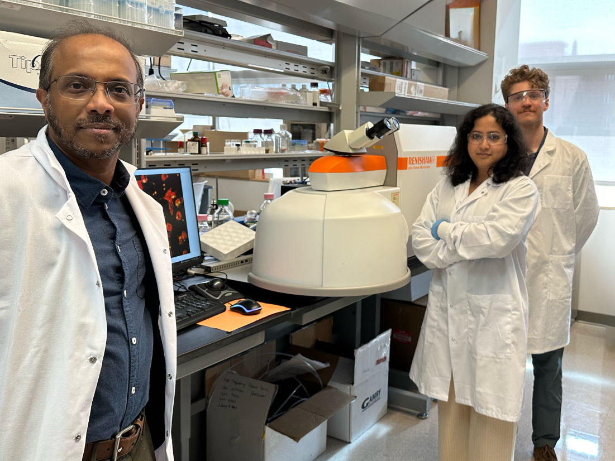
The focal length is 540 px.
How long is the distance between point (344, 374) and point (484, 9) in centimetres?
307

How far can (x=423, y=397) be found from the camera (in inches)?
108

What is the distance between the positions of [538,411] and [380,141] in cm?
136

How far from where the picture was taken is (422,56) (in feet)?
13.6

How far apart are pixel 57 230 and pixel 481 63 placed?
160 inches

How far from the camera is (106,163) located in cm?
103

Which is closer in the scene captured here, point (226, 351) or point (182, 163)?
point (226, 351)

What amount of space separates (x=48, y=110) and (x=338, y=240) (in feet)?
3.07

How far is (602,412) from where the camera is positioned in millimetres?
2787

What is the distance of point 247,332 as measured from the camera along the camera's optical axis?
4.98 ft

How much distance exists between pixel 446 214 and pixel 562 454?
49.3 inches

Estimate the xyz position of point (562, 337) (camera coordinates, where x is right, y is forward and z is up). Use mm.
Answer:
(1084, 2303, -455)

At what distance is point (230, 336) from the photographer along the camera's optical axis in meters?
1.46

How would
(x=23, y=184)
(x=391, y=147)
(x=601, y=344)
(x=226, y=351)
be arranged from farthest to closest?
(x=601, y=344)
(x=391, y=147)
(x=226, y=351)
(x=23, y=184)

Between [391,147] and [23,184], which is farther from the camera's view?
[391,147]

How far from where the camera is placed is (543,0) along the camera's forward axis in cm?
434

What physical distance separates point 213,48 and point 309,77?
0.79m

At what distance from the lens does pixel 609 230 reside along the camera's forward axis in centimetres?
393

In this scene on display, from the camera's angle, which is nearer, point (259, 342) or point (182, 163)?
point (259, 342)

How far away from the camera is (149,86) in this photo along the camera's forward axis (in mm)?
2305

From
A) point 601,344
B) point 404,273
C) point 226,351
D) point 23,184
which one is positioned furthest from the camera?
point 601,344

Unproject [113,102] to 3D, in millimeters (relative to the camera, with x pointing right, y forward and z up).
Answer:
(-348, 973, 230)

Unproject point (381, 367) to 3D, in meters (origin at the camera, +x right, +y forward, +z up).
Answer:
(0.36, 2.68, -0.68)
